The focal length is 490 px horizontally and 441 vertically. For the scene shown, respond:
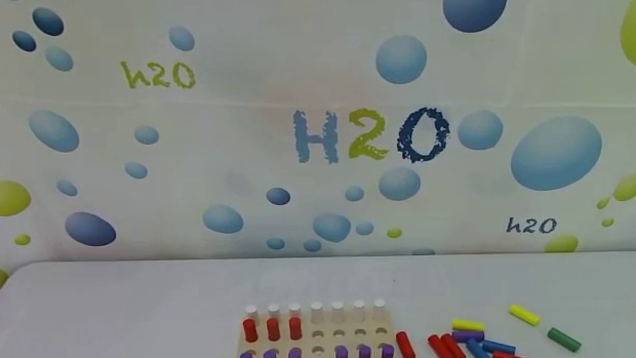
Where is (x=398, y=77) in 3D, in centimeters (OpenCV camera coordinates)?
(9.6, -13.1, 59.2)

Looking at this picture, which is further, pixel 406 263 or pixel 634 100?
pixel 406 263

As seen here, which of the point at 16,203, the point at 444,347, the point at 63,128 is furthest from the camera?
the point at 16,203

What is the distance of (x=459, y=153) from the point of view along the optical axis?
2.153 ft

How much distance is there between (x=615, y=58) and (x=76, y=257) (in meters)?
0.778

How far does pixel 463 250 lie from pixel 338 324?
10.80 inches

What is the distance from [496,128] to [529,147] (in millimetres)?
63

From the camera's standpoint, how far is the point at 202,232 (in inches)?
29.32

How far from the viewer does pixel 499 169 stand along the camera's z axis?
0.670 meters

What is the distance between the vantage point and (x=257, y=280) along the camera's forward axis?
0.696 metres

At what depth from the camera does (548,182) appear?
0.673 meters

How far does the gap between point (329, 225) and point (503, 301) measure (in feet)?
0.917

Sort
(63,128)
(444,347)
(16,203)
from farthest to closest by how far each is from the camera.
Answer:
(16,203) > (63,128) > (444,347)

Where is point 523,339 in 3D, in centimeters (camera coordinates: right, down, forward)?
(25.9, 22.4, 57.4)

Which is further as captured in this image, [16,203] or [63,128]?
[16,203]

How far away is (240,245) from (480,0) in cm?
49.2

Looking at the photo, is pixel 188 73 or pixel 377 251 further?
pixel 377 251

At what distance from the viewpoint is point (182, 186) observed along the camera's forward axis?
701mm

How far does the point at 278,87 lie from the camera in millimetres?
604

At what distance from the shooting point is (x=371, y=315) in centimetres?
60.7

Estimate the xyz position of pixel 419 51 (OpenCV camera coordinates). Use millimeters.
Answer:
(117, -159, 572)

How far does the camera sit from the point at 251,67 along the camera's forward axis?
0.594 m

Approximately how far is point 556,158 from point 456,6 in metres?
0.273
